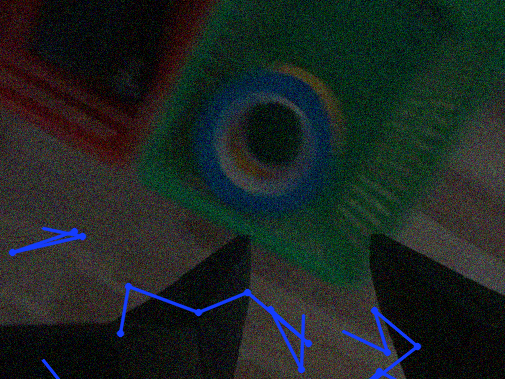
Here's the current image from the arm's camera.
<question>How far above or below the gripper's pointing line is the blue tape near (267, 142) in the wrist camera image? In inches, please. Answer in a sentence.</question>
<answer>In the tool frame, the up-or-down offset from the tool line to the blue tape near (267, 142) is 0.5 inches up.</answer>
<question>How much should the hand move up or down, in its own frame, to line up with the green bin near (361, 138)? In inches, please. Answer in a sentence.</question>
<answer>To line the gripper up with the green bin near (361, 138) in its own frame, it must move 0.5 inches up.</answer>
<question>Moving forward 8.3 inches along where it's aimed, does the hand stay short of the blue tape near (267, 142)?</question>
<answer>no</answer>
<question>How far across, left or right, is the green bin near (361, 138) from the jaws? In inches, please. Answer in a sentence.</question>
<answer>The left/right displacement of the green bin near (361, 138) relative to the tool tip is 1.4 inches right.</answer>
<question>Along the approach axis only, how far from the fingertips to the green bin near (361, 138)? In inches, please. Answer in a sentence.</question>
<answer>The approach-axis offset between the TCP and the green bin near (361, 138) is 3.9 inches.</answer>
